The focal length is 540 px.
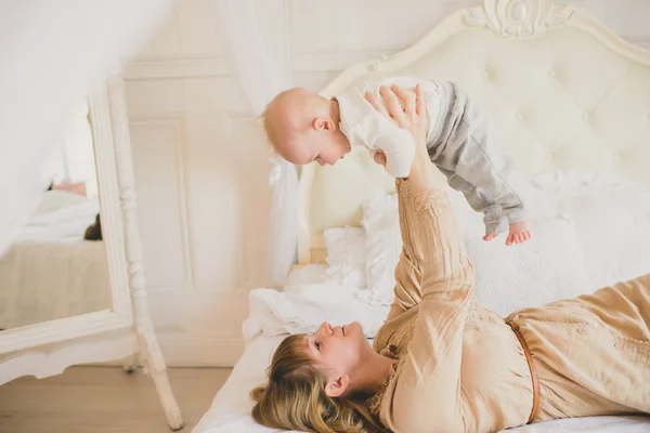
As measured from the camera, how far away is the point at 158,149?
8.54ft

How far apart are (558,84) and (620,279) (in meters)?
0.87

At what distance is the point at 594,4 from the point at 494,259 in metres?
1.24

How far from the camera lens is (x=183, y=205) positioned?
2.65m

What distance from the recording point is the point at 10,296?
2047 mm

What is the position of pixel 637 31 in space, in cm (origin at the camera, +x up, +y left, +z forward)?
(79, -133, 230)

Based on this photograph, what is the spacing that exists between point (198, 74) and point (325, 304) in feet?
4.18

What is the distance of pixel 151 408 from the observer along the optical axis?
2.47 meters

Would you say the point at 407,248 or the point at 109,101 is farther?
the point at 109,101

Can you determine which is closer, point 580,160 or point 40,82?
point 40,82

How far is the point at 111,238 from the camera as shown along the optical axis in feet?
7.19

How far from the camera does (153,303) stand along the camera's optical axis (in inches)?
110

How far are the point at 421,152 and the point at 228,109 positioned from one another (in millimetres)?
1580

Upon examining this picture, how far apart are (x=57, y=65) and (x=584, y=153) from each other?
225cm

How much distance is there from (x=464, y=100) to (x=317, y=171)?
1.16 meters

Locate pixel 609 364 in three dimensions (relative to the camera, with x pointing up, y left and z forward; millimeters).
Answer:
(-351, -675, 1285)

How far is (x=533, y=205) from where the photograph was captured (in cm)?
205

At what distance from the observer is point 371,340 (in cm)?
181

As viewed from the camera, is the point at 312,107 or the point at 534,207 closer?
the point at 312,107

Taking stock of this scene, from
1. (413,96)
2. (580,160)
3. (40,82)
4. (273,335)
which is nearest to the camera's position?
(40,82)

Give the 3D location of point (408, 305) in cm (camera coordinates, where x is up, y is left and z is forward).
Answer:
(-25, -24, 152)

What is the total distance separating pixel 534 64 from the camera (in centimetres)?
225

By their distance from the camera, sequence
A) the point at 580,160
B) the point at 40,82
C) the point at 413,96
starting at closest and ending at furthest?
the point at 40,82 < the point at 413,96 < the point at 580,160
